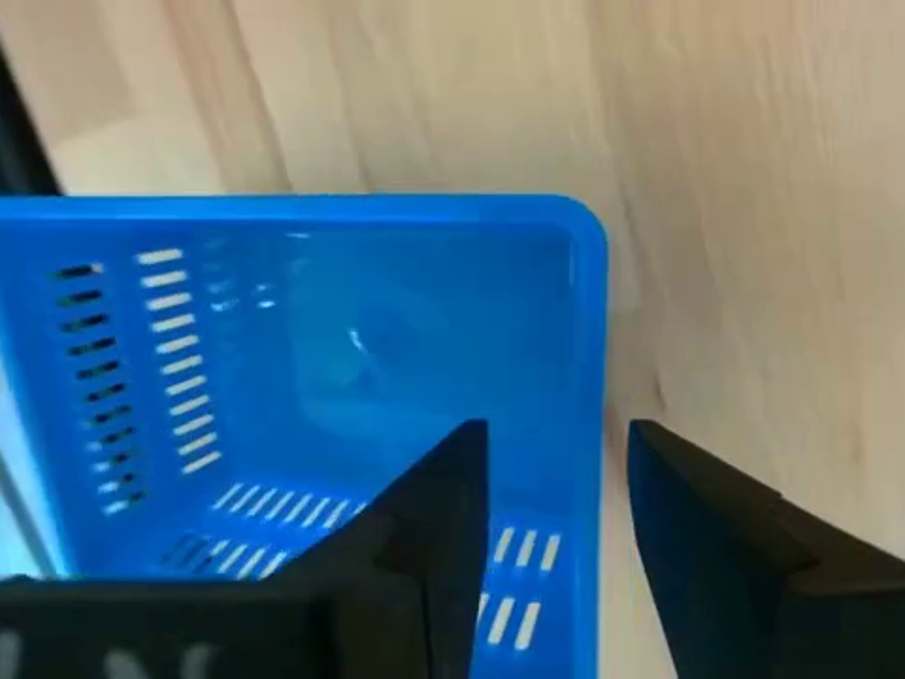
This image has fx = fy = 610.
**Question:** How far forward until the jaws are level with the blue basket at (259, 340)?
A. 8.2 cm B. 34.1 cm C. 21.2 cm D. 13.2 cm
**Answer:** A

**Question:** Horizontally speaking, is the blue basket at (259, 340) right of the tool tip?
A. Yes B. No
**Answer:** B

